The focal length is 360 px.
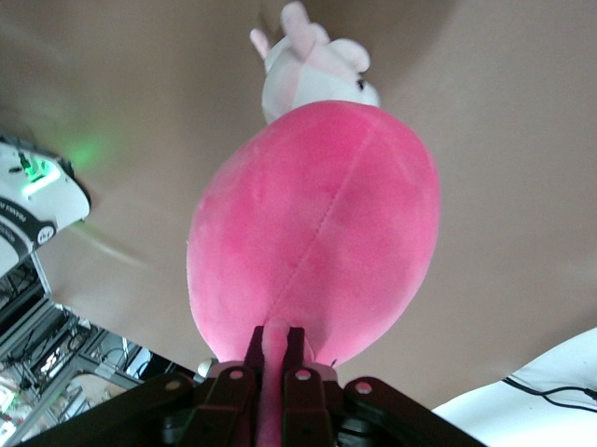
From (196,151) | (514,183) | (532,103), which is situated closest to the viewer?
(532,103)

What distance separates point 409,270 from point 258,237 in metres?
0.072

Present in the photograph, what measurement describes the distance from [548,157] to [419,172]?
0.338 m

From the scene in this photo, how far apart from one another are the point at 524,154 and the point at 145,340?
1.228 m

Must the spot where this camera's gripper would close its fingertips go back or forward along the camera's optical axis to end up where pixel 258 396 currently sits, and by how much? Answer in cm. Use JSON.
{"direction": "back", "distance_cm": 4.1}

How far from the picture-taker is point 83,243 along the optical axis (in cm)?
91.8

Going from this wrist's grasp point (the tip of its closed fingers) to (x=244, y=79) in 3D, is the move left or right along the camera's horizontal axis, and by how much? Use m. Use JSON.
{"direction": "left", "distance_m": 0.064}

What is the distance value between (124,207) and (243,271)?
0.694m

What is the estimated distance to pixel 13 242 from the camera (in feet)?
1.992

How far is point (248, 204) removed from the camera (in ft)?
0.536

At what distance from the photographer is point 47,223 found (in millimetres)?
664

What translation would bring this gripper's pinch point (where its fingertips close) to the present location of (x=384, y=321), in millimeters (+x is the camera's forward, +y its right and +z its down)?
(6, 50, -18)

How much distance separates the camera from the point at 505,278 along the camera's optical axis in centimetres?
55.6

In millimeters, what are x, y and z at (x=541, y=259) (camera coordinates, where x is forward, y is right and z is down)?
(509, 341, 45)

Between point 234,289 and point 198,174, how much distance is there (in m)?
0.500

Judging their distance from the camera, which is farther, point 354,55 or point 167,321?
point 167,321

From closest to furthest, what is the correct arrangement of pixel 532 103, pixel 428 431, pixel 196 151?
pixel 428 431 → pixel 532 103 → pixel 196 151

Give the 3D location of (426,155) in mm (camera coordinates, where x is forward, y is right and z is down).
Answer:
(183, 64, -37)

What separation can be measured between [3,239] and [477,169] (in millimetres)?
734

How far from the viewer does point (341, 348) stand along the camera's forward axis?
16.0cm

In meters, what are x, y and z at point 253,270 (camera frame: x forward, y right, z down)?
(0.155, -0.021, 0.018)

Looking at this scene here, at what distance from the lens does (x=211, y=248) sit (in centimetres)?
16.6

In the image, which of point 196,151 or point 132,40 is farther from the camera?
point 196,151

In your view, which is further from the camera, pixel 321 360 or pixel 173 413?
pixel 321 360

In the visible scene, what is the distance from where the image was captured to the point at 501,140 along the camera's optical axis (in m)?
0.421

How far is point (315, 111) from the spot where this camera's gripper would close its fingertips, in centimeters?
12.3

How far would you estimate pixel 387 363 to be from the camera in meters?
0.839
